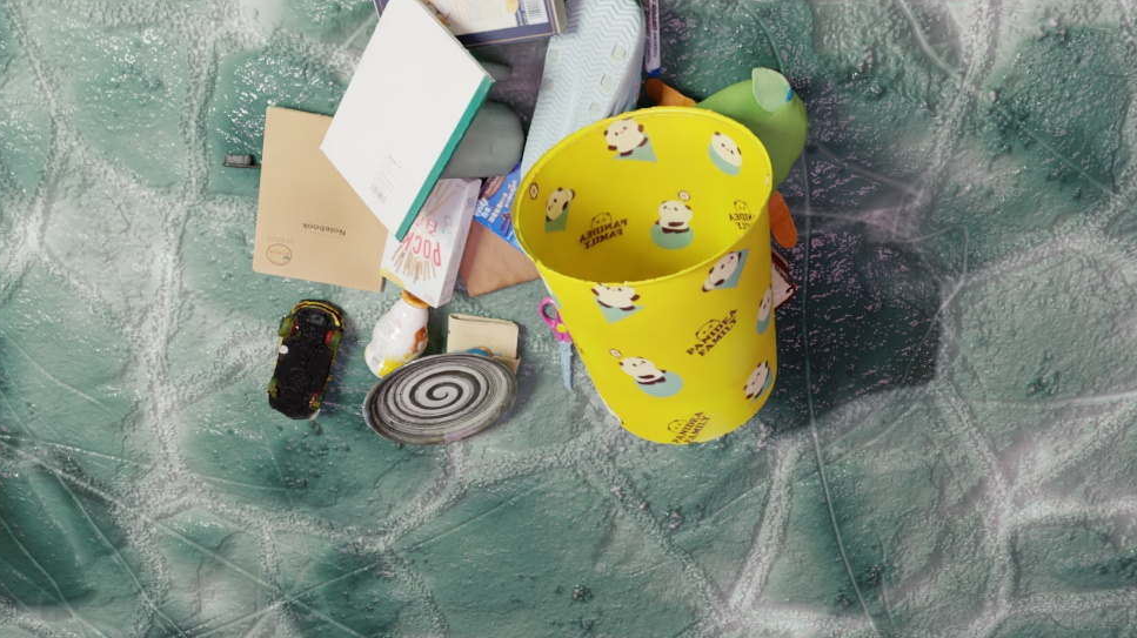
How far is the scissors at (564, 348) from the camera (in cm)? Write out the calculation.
Edges: (541, 300), (572, 388)
Physical size parallel to the image plane ≈ 11.0 cm
Apparent size = √((572 - 541)² + (388 - 300)²) = 93 px
Focal length ≈ 1080 px
Depth = focal length · physical size / apparent size = 1080 · 11.0 / 93 = 127.7 cm
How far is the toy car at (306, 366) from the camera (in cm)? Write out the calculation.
Edges: (320, 300), (285, 416)
Physical size parallel to the image plane ≈ 14.1 cm
Apparent size = √((320 - 285)² + (416 - 300)²) = 121 px
Depth = focal length · physical size / apparent size = 1080 · 14.1 / 121 = 125.9 cm
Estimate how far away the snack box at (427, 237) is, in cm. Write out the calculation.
Edges: (463, 179), (430, 306)
Physical size parallel to the image plane ≈ 14.3 cm
Apparent size = √((463 - 430)² + (306 - 179)²) = 131 px
Depth = focal length · physical size / apparent size = 1080 · 14.3 / 131 = 117.9 cm
